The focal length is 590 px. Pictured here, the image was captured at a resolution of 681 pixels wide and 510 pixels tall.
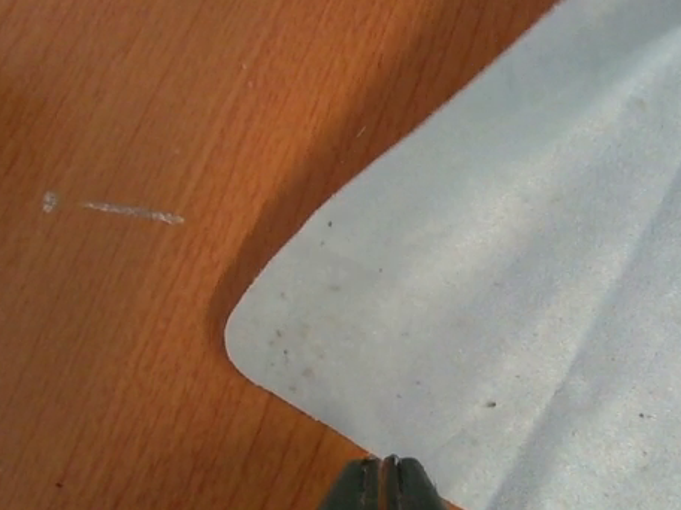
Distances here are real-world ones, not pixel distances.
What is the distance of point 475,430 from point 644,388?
33 millimetres

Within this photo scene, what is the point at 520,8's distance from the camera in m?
0.126

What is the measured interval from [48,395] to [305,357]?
0.056 metres

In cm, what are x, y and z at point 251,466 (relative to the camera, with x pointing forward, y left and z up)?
(11.6, 1.8, -4.2)

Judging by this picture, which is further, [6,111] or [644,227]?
[6,111]

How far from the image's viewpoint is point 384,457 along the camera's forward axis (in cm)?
11.3

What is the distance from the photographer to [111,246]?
0.423 ft

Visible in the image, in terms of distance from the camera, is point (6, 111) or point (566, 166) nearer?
point (566, 166)

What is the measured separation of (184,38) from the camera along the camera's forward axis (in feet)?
0.447

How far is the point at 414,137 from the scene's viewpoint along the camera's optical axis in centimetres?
12.4

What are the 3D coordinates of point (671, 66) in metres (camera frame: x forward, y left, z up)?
(0.119, -0.069, 0.039)

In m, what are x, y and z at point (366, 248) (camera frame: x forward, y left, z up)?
(0.121, -0.006, 0.001)

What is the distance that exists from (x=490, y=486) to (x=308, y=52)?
9.9 cm

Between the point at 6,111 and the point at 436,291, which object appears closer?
the point at 436,291

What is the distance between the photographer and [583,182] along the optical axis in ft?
0.385

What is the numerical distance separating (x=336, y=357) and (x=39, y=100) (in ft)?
0.297

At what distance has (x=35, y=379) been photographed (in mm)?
126

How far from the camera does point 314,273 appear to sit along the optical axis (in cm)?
12.2

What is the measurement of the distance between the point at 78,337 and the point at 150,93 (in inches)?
2.21

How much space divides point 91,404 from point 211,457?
0.028 metres

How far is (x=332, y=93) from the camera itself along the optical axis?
0.422ft
